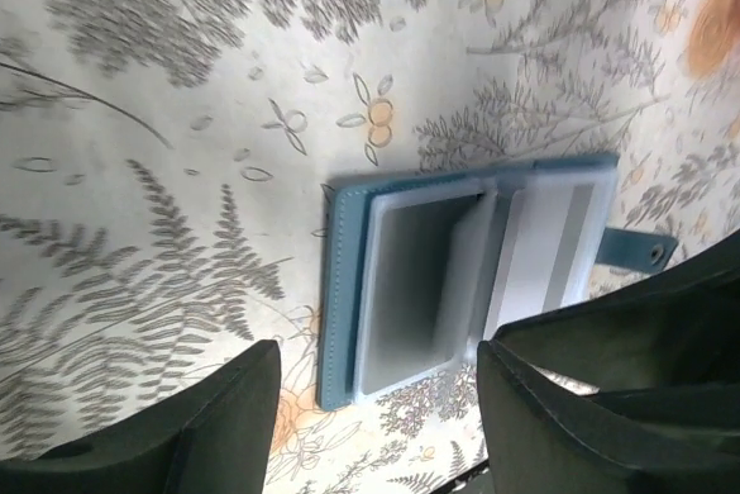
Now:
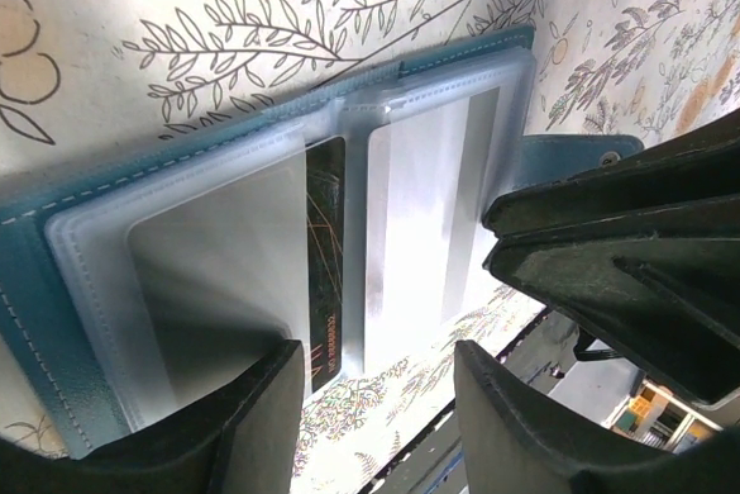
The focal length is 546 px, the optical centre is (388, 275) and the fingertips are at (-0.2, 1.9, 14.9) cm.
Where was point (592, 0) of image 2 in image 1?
[662, 146]
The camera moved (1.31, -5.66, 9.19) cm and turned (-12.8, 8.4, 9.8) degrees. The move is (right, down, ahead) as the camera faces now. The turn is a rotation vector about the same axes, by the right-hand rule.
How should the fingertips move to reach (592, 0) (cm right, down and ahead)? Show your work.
In image 1: (662, 146)
Lens distortion: small
With the camera's turn undone = (662, 146) rotated by (12.8, -8.4, -9.8) degrees = (551, -21)
Shift in x = 551 − 592 = -41 px
Pixels from centre = 551 − 388 = 163 px
Depth = (focal length × move right − pixels from centre × move ahead) ÷ shift = (546 × 1.31 − 163 × 9.19) ÷ (-41) = (715.26 − 1497.97) ÷ (-41) = -782.71 ÷ (-41) = 19.1 cm
Right of the camera = (x − centre x) × depth ÷ focal length = (592 − 388) × 19.1 ÷ 546 = 7.1 cm
Down from the camera = (y − centre y) × depth ÷ focal length = (0 − 275) × 19.1 ÷ 546 = -9.6 cm
From the fingertips = (right, down, depth) − fingertips = (7.1, -9.6, 19.1) − (-0.2, 1.9, 14.9) = (7.3, -11.5, 4.2) cm
Between the fingers? no
